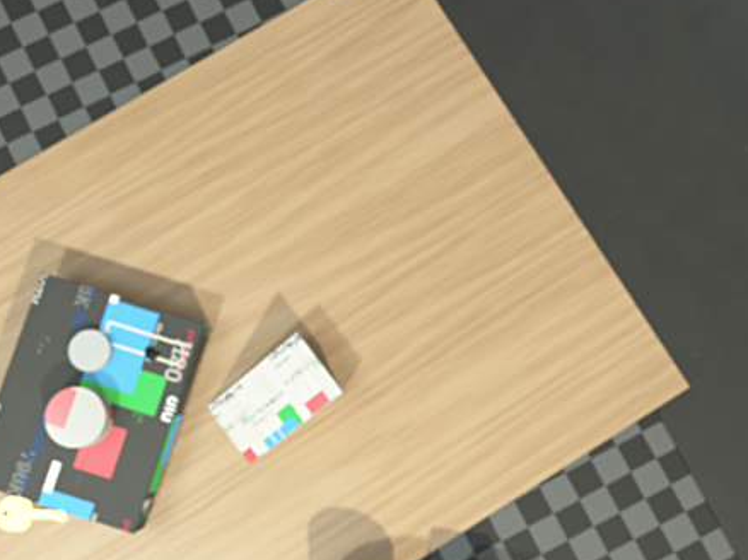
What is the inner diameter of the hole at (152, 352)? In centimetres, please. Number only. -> 1
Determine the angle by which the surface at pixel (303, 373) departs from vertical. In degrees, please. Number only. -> 66
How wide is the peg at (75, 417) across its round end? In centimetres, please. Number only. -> 4
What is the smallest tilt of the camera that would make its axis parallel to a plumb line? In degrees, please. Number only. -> 10
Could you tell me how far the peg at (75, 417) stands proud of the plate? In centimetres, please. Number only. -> 2
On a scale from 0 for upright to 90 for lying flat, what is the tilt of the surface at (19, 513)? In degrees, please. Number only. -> 90
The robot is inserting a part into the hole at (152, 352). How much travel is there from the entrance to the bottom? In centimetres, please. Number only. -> 1
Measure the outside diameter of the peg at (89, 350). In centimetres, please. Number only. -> 3
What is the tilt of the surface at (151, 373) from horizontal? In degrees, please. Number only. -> 0
